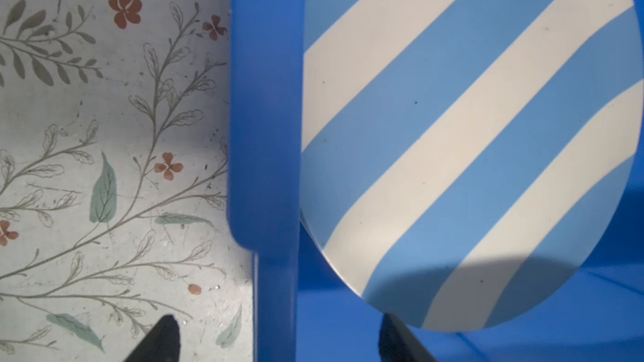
Q1. Test item: indicate whether the blue-white striped plate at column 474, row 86 is located left or right of the gripper.
Options: right | left
A1. right

Q2. How far in the gripper's pointing direction does the blue-white striped plate lie beyond the fingertips?
Options: 0.189 metres | 0.040 metres | 0.019 metres | 0.087 metres
A2. 0.087 metres

Q3. Does the hand have to go higher or lower in its camera image to point at the blue-white striped plate?
Options: down | up
A3. up

